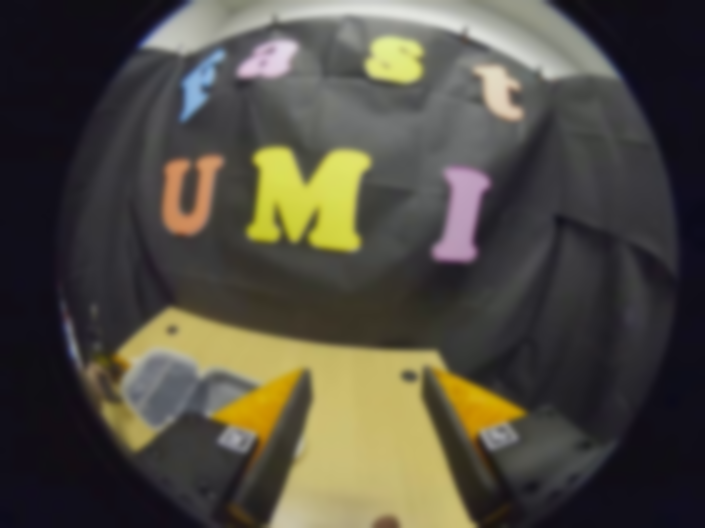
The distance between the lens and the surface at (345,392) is 636 mm.
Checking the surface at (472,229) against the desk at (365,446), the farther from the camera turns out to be the surface at (472,229).
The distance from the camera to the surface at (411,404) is 614 mm.
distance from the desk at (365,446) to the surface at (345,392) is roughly 202 mm
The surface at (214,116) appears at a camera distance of 687 mm.
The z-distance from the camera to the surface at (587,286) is 676 mm.
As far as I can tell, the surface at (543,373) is 787 mm from the camera.
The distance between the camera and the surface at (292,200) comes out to 718 mm.
